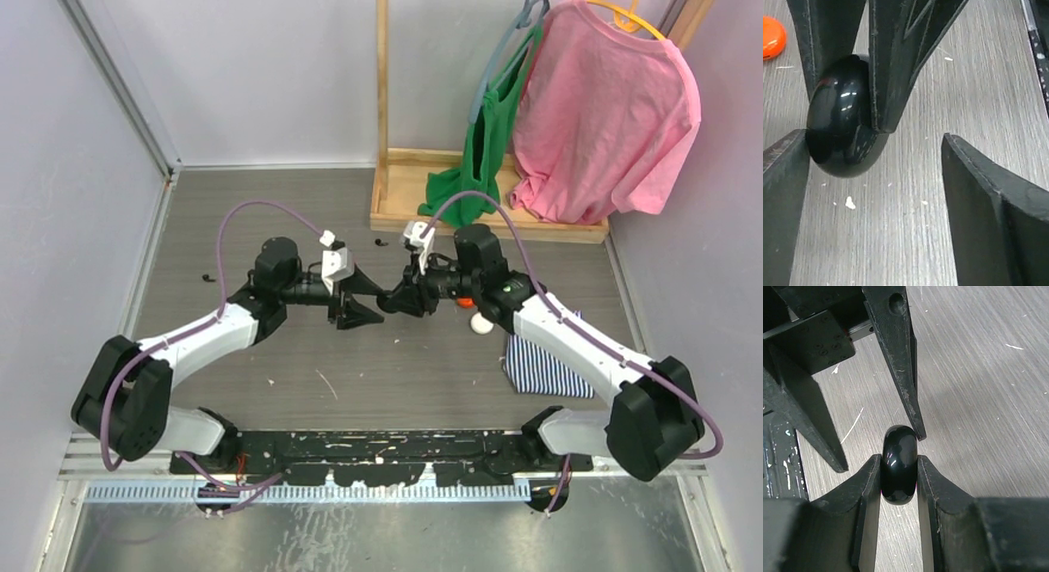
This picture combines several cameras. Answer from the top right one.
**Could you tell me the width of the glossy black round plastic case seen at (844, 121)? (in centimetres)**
2.3 centimetres.

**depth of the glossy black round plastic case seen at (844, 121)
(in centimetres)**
13.1 centimetres.

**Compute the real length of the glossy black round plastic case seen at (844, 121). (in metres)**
0.041 metres.

